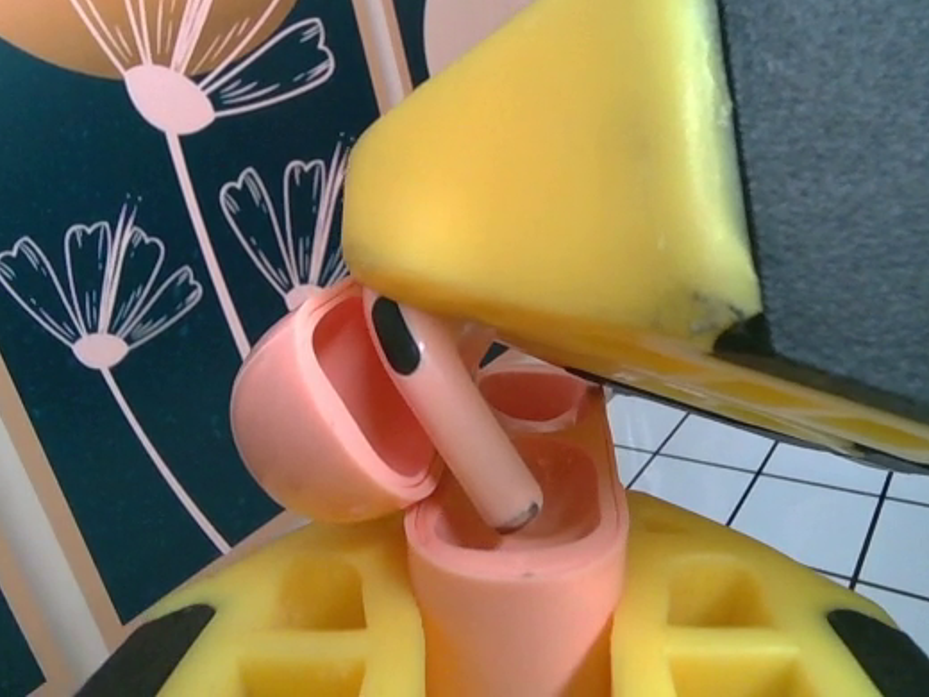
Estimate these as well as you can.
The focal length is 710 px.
The physical length of the tiny salmon-orange stemmed earbud at x=461, y=420 comes to roughly 2.5 centimeters.
The tiny salmon-orange stemmed earbud at x=461, y=420 sits 6.4 centimeters from the camera.
The small salmon-orange plastic charging case at x=518, y=545 lies at a distance from the hinged lid at x=322, y=415 of about 2.3 centimeters.
In this image, the depth of the hinged lid at x=322, y=415 is roughly 5.9 centimeters.
